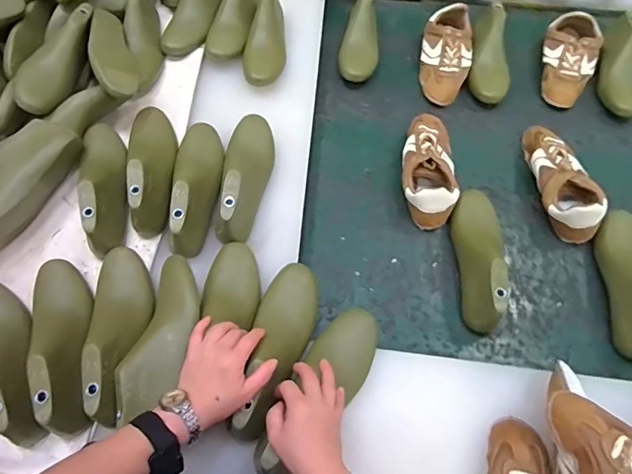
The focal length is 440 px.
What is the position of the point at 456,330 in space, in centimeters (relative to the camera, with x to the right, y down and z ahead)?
(21.8, 14.7, 71.2)

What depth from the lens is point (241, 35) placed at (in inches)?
34.10

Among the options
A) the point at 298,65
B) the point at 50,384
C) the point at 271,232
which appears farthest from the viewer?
the point at 298,65

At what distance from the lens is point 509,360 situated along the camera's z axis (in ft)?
2.277

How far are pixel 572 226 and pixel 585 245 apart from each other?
0.057 meters

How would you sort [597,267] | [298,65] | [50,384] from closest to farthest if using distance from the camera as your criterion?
[50,384], [597,267], [298,65]

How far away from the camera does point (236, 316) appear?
60.3cm

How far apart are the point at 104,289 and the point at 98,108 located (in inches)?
13.61

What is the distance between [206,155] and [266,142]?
105mm

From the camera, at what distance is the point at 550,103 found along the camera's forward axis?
3.100 feet

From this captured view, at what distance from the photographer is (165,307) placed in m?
0.579

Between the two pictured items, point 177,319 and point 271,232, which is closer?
point 177,319

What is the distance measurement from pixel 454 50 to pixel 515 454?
2.453 ft

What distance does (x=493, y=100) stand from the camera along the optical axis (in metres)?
0.922

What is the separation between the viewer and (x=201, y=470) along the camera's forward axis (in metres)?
0.505

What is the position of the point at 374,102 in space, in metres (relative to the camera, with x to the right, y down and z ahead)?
(0.117, -0.276, 0.916)

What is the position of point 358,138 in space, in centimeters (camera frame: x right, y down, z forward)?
(8.0, -19.4, 87.6)

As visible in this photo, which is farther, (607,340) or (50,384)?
(607,340)

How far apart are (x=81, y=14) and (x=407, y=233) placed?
2.259ft

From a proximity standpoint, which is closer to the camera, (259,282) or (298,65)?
(259,282)

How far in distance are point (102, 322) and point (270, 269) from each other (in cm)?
24.9

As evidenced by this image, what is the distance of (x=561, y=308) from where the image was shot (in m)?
0.746

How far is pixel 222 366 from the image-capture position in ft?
1.620
